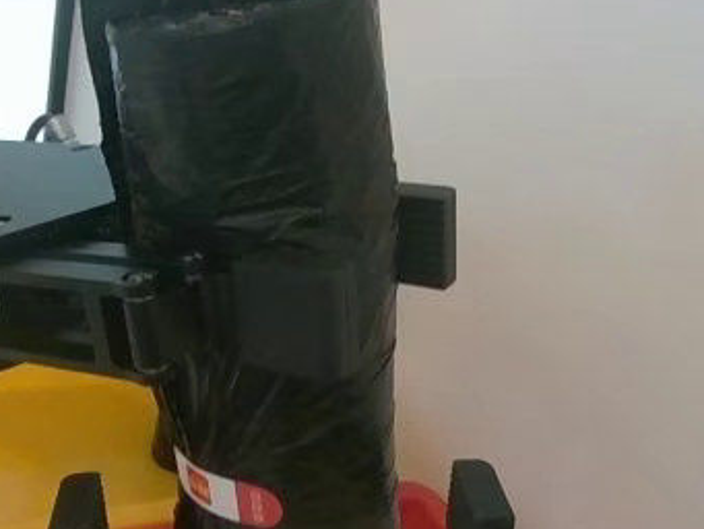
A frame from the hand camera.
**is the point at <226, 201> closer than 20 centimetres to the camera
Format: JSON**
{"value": true}

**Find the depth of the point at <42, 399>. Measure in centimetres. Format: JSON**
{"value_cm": 43.5}

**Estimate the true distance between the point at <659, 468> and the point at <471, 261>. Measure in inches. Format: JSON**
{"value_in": 5.0}

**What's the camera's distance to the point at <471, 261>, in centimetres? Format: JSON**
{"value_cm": 40.0}

